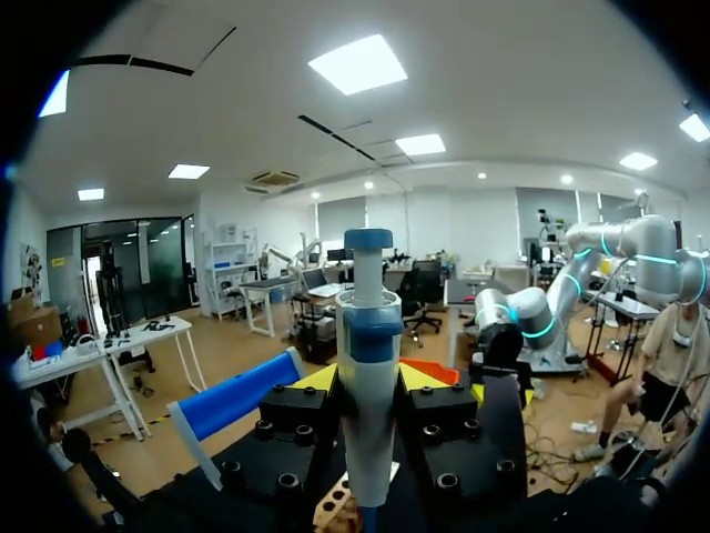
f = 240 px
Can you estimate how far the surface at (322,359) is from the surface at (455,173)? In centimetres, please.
Estimated: 380.4 centimetres.
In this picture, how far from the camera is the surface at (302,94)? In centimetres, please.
It's about 157.5 centimetres away.
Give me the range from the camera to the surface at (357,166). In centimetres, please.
The surface at (357,166) sits about 376.0 centimetres away.
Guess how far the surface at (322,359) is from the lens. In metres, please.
I'd estimate 2.481 metres.
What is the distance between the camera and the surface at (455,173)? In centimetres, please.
Approximately 385.1 centimetres.
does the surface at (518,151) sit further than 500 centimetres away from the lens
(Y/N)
N.
